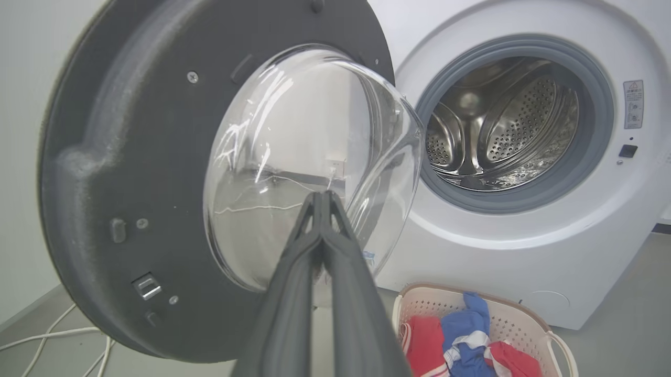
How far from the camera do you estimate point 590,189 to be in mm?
475

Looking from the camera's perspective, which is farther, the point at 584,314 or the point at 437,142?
the point at 437,142

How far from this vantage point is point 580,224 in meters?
0.500

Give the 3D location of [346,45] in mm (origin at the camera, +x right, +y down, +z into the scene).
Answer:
(14, -155, 291)

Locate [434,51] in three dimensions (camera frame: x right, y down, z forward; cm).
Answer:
(18.3, -23.5, 45.9)

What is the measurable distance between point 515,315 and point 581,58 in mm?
512

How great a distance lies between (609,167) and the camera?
1.474ft

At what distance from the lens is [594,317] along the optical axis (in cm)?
65.9

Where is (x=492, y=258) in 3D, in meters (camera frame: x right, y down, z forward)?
(0.363, 0.176, 0.580)

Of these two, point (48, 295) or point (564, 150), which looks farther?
point (48, 295)

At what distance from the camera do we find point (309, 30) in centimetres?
23.9

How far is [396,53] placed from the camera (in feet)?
1.514

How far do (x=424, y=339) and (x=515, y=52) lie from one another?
572mm

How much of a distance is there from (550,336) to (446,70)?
0.547 m

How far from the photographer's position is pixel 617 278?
1.696 feet

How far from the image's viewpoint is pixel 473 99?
2.635 feet

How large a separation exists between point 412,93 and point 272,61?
36.4 cm

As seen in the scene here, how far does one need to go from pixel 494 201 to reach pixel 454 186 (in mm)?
86

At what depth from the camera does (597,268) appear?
0.519m

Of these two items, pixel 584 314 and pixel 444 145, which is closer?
pixel 584 314

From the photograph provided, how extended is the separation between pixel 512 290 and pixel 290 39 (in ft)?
2.358
